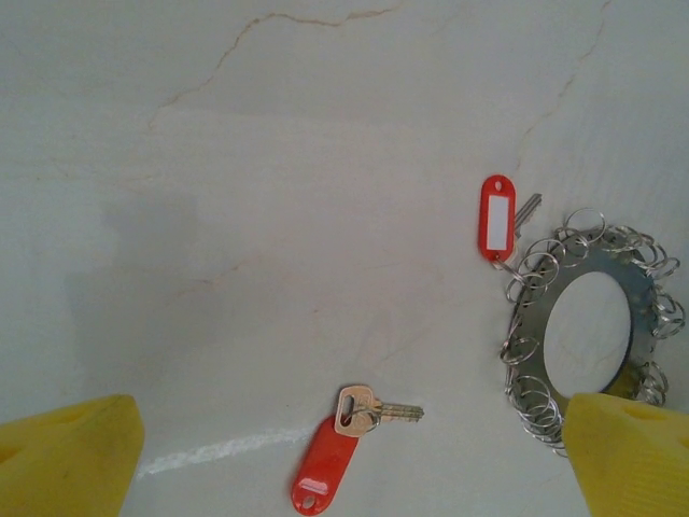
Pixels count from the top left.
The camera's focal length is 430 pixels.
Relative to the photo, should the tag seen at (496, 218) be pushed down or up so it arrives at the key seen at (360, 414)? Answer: down
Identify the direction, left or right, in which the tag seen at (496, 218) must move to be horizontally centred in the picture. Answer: left
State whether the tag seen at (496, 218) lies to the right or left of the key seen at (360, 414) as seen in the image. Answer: right
